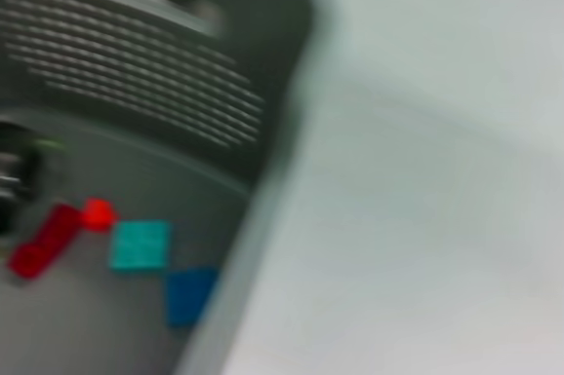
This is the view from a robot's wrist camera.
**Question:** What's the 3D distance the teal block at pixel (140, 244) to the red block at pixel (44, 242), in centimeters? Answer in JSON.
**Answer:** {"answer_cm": 5.7}

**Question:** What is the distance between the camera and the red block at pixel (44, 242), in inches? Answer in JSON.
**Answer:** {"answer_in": 14.4}

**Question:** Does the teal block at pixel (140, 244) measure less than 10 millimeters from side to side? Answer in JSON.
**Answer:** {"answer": false}

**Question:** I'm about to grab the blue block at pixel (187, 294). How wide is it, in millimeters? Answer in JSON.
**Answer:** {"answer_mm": 25}

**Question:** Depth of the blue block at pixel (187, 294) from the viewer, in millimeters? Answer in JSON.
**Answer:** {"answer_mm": 360}

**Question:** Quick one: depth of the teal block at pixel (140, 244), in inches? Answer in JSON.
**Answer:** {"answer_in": 14.6}

